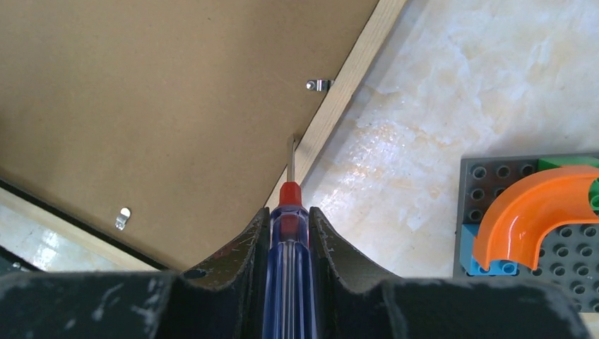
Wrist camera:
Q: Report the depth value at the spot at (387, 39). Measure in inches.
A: about 8.2 inches
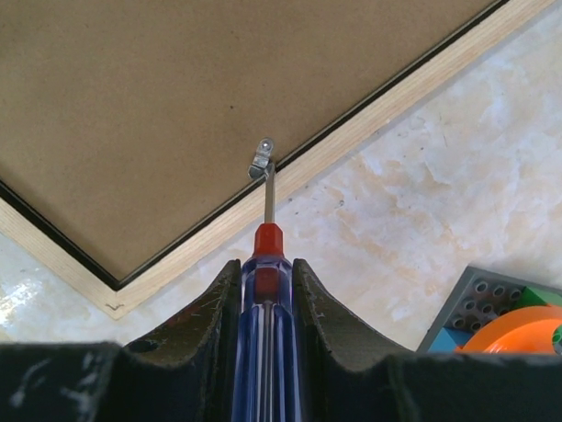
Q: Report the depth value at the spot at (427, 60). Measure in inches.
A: about 8.2 inches
